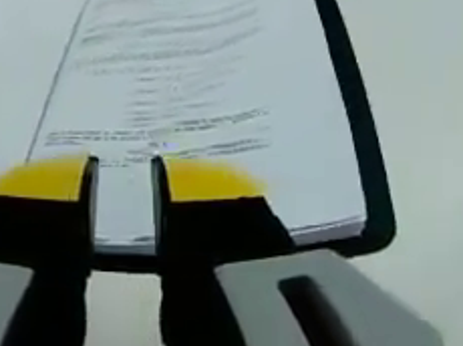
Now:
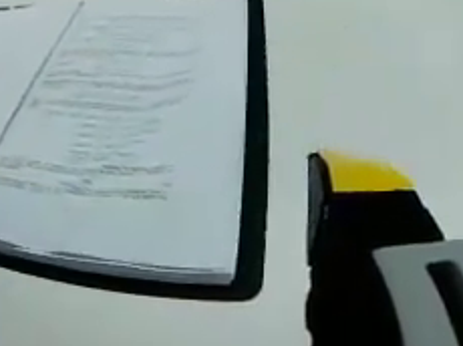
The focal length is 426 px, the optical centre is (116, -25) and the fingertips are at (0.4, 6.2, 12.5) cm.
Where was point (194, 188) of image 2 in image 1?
[296, 129]
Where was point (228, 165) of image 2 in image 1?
[327, 98]
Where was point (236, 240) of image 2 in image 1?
[360, 180]
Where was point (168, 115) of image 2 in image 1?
[238, 54]
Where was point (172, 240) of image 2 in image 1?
[288, 193]
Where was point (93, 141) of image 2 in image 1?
[157, 97]
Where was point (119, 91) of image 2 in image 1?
[174, 36]
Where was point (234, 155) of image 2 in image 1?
[329, 87]
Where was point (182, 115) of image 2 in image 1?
[255, 51]
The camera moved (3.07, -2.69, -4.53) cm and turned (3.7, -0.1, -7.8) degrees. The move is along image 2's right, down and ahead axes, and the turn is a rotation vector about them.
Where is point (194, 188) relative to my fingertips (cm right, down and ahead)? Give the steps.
Same point in image 1: (296, 129)
Lens distortion: too large to triangulate
Depth ≈ 23.1 cm
Right of the camera ≈ 4.7 cm
Down from the camera ≈ 12.9 cm
From the fingertips = (right, down, depth) - fingertips = (4.7, 12.9, 23.1) - (0.4, 6.2, 12.5) = (4.3, 6.7, 10.6) cm
Between the fingers? no
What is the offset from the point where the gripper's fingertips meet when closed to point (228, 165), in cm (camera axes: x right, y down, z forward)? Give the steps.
Same point in image 1: (327, 98)
Lens distortion: too large to triangulate
Depth ≈ 23.9 cm
Right of the camera ≈ 7.0 cm
Down from the camera ≈ 11.8 cm
From the fingertips = (right, down, depth) - fingertips = (7.0, 11.8, 23.9) - (0.4, 6.2, 12.5) = (6.6, 5.6, 11.4) cm
Between the fingers? no
